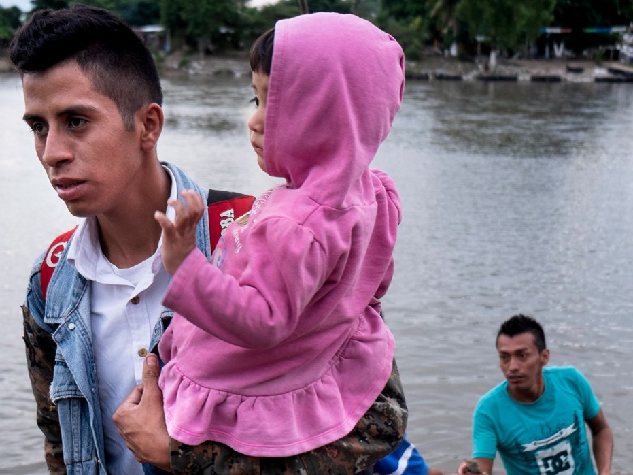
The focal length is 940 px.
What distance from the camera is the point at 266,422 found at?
1.55 m

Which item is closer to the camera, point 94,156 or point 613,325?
point 94,156

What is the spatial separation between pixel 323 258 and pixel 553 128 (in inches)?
1171

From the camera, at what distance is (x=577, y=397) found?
399 cm

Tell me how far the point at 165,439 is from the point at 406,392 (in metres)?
5.80

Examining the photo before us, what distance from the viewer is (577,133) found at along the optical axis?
2887cm

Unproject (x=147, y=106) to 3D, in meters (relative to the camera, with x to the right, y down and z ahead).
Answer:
(-0.35, -0.27, 1.95)

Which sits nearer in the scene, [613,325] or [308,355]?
[308,355]

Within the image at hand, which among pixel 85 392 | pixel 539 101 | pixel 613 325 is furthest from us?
pixel 539 101

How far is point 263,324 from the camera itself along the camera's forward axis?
1.42 meters

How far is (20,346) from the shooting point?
331 inches

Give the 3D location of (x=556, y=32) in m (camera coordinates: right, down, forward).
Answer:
(19.23, -16.46, 75.81)

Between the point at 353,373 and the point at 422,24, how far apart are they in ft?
254

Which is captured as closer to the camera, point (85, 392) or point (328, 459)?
point (328, 459)

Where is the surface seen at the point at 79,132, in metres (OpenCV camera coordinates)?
(-0.46, -0.21, 1.81)

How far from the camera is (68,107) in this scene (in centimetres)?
180

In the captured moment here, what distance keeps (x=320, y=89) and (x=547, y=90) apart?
52.2 m

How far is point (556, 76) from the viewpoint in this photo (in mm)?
62641

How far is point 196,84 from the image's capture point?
2218 inches

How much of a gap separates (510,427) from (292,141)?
2.61 metres

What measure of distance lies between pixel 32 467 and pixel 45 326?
467cm

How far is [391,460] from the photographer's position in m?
2.30

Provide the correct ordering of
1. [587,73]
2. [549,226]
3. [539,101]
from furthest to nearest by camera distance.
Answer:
1. [587,73]
2. [539,101]
3. [549,226]
